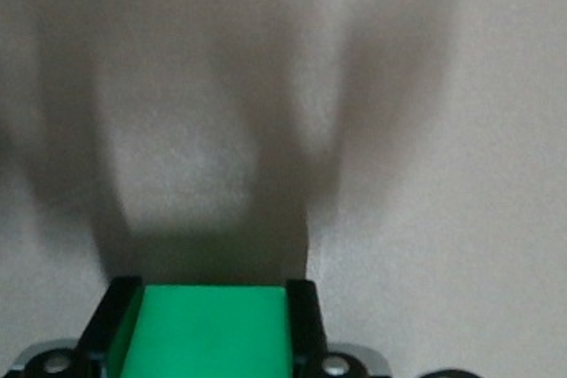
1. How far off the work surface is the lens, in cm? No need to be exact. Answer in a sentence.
The camera is at 13 cm.
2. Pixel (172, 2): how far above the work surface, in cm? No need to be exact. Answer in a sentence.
Its height is 0 cm.
